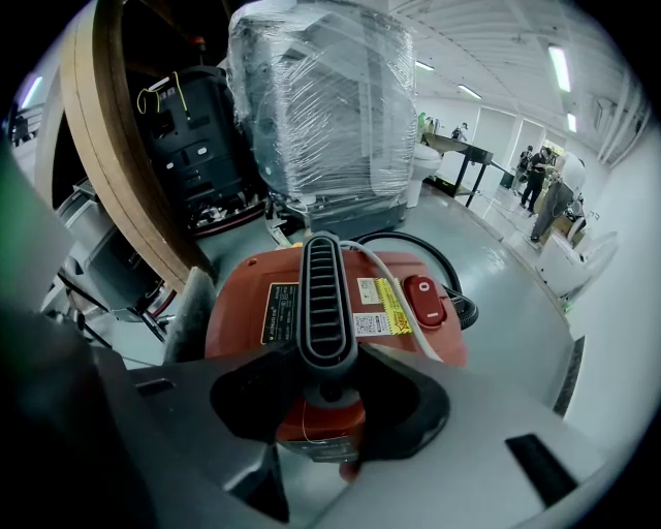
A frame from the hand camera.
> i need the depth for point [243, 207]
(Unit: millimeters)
953 mm
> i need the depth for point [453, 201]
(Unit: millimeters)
1232 mm
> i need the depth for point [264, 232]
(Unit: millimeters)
906 mm
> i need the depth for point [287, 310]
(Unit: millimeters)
125 mm
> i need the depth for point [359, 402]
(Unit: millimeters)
81 mm
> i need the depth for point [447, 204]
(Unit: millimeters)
1185 mm
